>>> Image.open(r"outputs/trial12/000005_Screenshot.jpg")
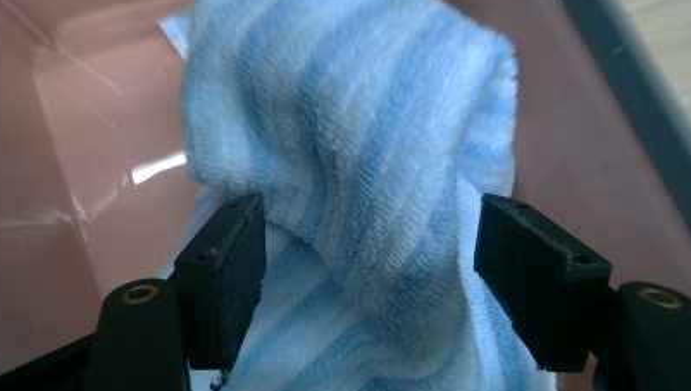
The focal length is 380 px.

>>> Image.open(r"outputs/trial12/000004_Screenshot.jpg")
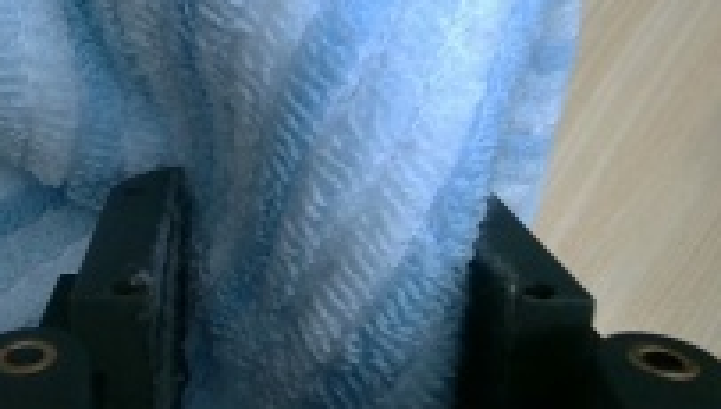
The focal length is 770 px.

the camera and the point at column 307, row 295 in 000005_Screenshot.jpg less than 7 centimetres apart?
No.
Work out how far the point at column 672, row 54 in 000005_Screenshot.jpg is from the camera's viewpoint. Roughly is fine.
Its depth is about 23 centimetres.
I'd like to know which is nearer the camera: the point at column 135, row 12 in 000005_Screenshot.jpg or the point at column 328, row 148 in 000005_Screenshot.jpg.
Pretty sure it's the point at column 328, row 148 in 000005_Screenshot.jpg.
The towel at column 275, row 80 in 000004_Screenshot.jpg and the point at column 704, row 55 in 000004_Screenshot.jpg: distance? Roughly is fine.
The distance is about 23 centimetres.
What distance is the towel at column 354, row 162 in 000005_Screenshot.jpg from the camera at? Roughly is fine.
It's roughly 10 centimetres from the lens.
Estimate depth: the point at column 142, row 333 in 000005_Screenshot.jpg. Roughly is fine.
Estimated at 5 centimetres.
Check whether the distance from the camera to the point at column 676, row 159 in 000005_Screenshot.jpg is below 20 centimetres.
Yes.
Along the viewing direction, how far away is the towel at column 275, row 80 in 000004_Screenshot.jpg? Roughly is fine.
Maybe 8 centimetres.
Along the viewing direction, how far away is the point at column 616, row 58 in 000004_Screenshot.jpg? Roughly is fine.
It's 25 centimetres away.
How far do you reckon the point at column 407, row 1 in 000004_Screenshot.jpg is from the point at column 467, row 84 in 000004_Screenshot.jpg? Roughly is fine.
That's roughly 1 centimetre.
